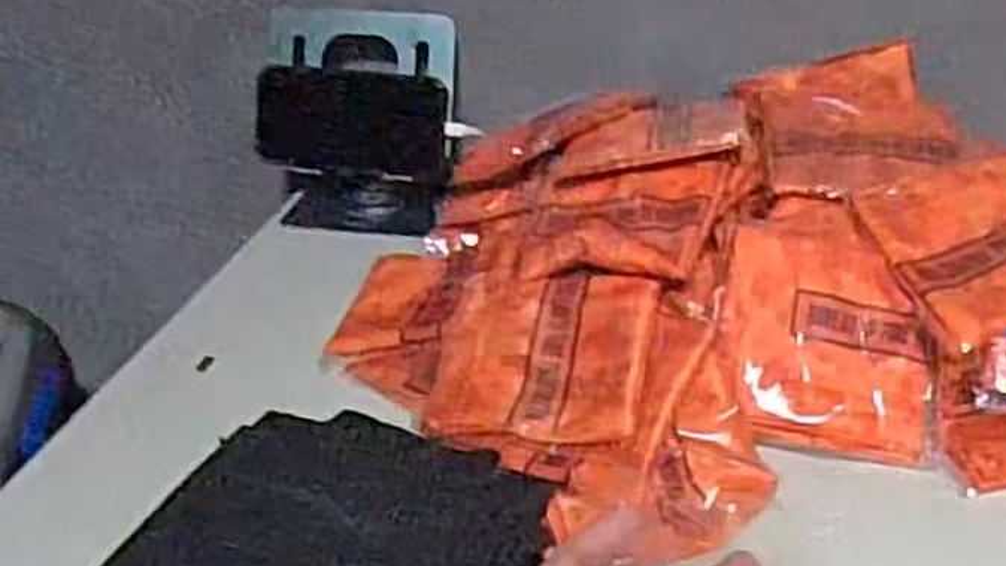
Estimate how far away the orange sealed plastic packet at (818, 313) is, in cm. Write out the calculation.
Opposite edges: (804, 193), (848, 458)
True span across the line of sight ≈ 15.9 cm
Span in pixels = √((848 - 804)² + (458 - 193)²) = 269 px
Focal length ≈ 1090 px
Distance = focal length · true span / span in pixels = 1090 · 15.9 / 269 = 64.4 cm
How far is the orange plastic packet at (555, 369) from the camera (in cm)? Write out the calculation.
Opposite edges: (438, 357), (643, 357)
True span across the line of sight ≈ 12.1 cm
Span in pixels = 643 - 438 = 205 px
Distance = focal length · true span / span in pixels = 1090 · 12.1 / 205 = 64.3 cm
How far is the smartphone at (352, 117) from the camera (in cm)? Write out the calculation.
Opposite edges: (255, 115), (444, 131)
True span across the line of sight ≈ 15.3 cm
Span in pixels = √((444 - 255)² + (131 - 115)²) = 190 px
Distance = focal length · true span / span in pixels = 1090 · 15.3 / 190 = 87.8 cm
